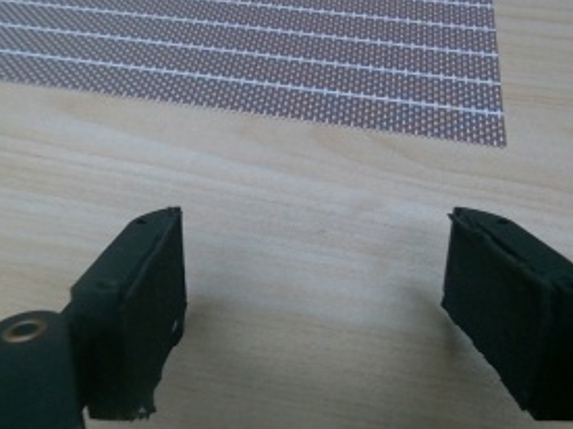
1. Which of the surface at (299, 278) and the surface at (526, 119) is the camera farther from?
surface at (526, 119)
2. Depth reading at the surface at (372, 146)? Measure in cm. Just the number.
13.3
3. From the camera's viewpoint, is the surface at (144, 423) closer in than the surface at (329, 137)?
yep
